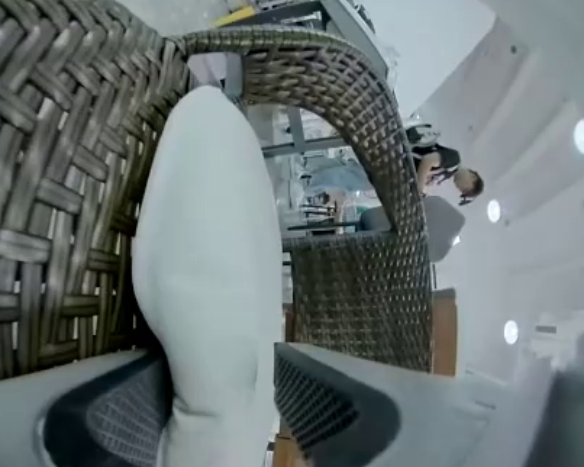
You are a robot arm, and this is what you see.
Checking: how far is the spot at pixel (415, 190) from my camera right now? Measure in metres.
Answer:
Roughly 0.348 metres.
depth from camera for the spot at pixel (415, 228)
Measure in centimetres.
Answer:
37.1 centimetres or so.
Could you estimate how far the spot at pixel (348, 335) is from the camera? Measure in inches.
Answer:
That's 13.4 inches.
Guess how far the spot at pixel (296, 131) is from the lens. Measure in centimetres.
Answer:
86.7 centimetres from the camera.
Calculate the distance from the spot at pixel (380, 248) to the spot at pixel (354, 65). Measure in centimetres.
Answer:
Estimated: 26.3 centimetres.
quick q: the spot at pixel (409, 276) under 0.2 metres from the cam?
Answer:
No.
